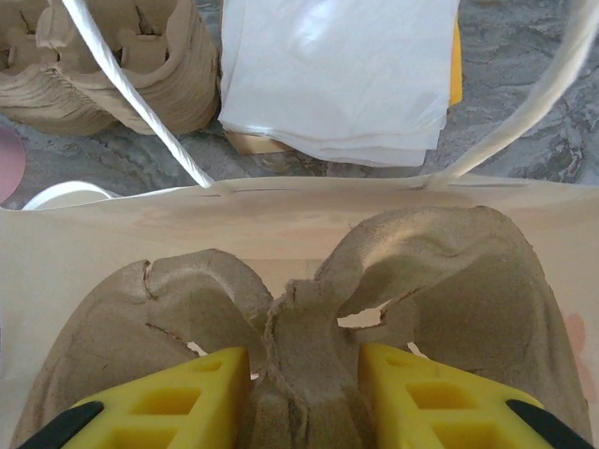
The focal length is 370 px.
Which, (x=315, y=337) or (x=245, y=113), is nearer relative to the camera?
(x=315, y=337)

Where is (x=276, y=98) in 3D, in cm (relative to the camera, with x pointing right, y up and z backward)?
(-2.3, 11.8, -34.0)

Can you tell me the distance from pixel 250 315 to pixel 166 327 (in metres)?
0.04

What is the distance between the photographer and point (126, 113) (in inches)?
12.51

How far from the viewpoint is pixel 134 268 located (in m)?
0.10

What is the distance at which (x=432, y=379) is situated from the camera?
0.07 meters

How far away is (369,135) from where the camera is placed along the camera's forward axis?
0.32 m

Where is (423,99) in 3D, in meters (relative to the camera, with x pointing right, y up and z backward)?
(0.105, 0.108, -0.313)

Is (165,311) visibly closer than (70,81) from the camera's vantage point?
Yes

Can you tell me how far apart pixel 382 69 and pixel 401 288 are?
274 millimetres

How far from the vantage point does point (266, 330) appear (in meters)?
0.08

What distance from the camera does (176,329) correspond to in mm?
110

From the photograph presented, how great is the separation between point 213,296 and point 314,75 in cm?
29.5

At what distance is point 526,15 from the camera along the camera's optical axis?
380mm

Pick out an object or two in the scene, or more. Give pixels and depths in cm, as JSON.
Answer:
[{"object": "carrier", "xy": [449, 271], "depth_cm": 10.9}]

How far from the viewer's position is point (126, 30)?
32.0 cm

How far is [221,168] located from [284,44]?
5.56 inches

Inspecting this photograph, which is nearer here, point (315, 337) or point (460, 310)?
point (315, 337)
